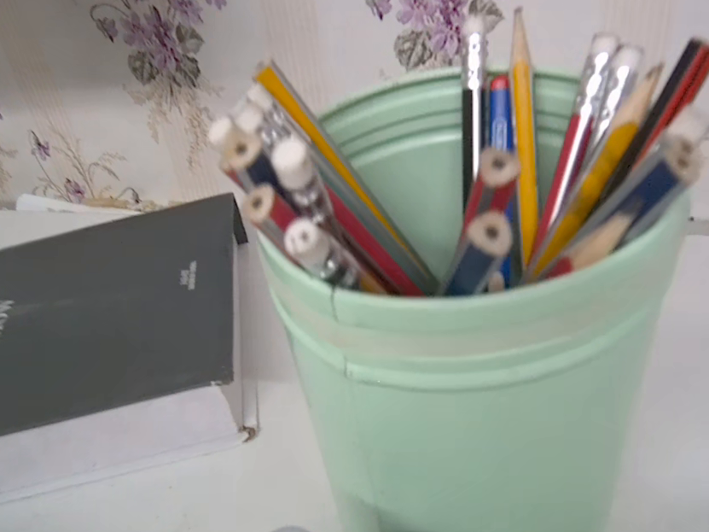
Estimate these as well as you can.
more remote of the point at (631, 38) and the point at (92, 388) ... The point at (631, 38).
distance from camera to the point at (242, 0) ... 40.5 cm.
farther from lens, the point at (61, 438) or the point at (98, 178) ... The point at (98, 178).
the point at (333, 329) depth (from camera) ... 11.5 cm.
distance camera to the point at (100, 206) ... 52.1 cm.
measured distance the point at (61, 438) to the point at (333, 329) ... 20.3 cm.
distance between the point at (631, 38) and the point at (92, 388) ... 34.9 cm.
